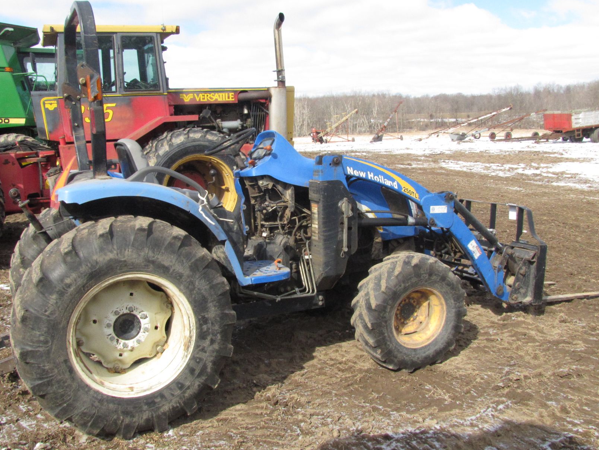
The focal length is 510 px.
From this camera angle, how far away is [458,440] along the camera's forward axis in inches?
113

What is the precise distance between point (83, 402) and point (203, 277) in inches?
33.8

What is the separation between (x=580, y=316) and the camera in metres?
4.67

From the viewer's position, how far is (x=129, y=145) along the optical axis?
3.45 m

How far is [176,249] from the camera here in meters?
2.74

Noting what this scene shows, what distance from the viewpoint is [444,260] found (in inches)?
177

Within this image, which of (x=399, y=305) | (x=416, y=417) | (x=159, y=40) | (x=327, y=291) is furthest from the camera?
(x=159, y=40)

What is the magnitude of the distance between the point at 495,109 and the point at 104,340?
236ft

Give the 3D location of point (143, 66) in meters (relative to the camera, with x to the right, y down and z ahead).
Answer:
(-2.24, -2.27, 7.21)

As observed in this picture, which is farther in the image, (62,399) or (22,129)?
(22,129)

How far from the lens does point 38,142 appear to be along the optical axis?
7.22 m

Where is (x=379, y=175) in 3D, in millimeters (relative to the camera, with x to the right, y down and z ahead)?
(606, -377, 3926)

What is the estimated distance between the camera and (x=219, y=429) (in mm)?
2865

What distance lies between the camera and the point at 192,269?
2.78 metres

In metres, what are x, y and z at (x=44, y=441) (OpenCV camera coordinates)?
(-1.33, 1.13, 2.66)

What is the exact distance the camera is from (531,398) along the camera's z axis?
3319mm

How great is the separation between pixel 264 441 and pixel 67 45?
267 centimetres

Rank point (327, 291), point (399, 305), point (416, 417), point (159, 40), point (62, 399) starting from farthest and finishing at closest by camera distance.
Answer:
point (159, 40) → point (327, 291) → point (399, 305) → point (416, 417) → point (62, 399)

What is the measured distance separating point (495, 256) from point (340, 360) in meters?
1.64

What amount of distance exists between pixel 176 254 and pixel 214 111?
5.86m

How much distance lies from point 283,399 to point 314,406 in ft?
0.66

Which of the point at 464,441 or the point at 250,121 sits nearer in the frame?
the point at 464,441

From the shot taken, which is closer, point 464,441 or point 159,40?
point 464,441
